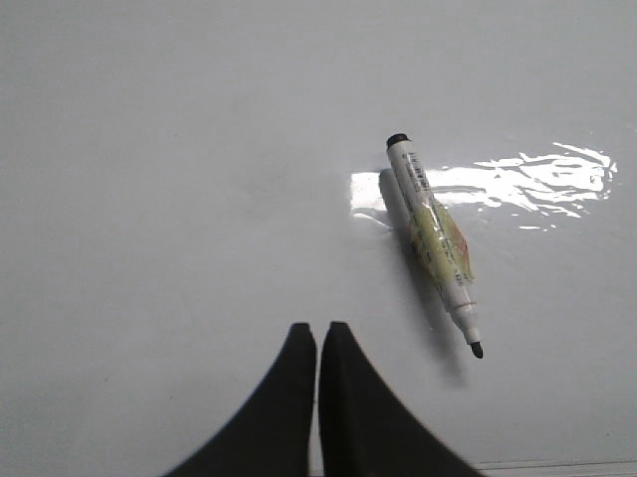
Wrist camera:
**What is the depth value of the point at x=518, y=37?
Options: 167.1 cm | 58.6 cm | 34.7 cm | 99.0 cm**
34.7 cm

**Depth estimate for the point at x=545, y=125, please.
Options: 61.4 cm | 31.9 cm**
31.9 cm

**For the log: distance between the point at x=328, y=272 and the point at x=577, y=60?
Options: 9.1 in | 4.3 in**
9.1 in

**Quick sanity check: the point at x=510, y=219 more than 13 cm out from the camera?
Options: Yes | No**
Yes

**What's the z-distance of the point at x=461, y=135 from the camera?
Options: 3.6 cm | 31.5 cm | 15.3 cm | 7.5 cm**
31.5 cm

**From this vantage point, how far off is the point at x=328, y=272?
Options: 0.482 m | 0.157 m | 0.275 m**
0.275 m

